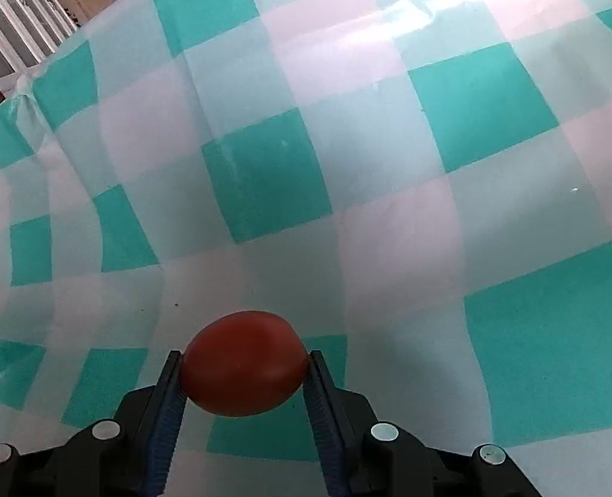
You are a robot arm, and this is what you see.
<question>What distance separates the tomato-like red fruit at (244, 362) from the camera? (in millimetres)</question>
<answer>It's roughly 101mm from the lens.</answer>
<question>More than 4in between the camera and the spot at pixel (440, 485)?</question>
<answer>no</answer>
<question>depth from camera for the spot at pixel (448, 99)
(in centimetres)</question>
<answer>15.3cm.</answer>
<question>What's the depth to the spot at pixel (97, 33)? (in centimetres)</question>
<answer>The spot at pixel (97, 33) sits about 18.5cm away.</answer>
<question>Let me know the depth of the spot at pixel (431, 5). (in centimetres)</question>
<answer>Close to 14.6cm.</answer>
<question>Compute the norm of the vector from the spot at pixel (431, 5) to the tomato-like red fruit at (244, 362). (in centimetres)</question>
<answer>Approximately 18.2cm.</answer>
